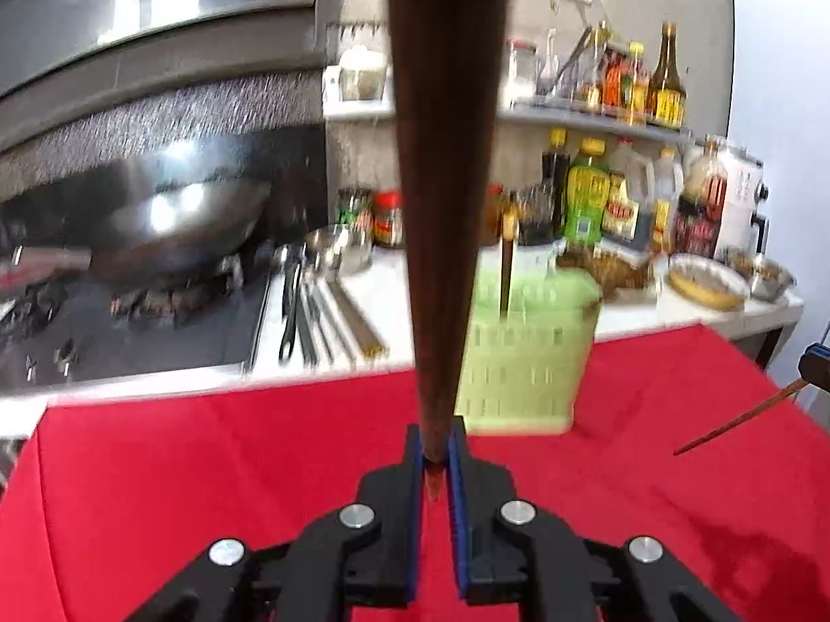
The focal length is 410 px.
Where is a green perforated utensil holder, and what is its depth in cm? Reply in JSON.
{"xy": [522, 370], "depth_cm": 36.0}
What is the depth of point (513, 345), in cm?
34.5
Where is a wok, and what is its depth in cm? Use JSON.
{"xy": [124, 255], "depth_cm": 39.0}
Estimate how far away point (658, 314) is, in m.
0.61
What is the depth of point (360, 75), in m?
0.57
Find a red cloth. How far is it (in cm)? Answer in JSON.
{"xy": [116, 493], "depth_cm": 28.7}
